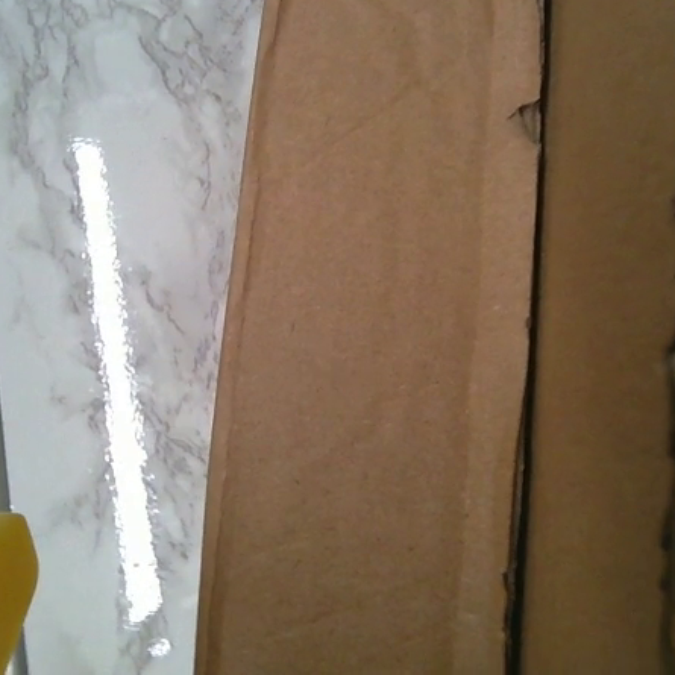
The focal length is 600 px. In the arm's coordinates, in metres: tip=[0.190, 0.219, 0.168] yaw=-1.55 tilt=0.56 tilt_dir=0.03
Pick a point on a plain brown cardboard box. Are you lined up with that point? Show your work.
Plain brown cardboard box: at (373, 99)
Spot straight below the gripper: (329, 449)
Gap right in the image ≈ 0.009 m
Gap up in the image ≈ 0.073 m
Image right, in the arm's axes = (cos(yaw), sin(yaw)) = (cos(-1.55), sin(-1.55)) = (0.021, -1.000)
Image up, in the arm's axes = (-sin(yaw), cos(yaw)) = (1.000, 0.021)
Move = gap right * image right + gap up * image up = 0.009 * (0.021, -1.000) + 0.073 * (1.000, 0.021) = (0.073, -0.007) m
Goal = tip + move = (0.190, 0.219) + (0.073, -0.007) = (0.263, 0.212) m
Distance to move = sqrt(0.073^2 + (-0.007)^2) = 0.073 m
Lined up (within 0.02 m)? 0.073 >= 0.02, so no
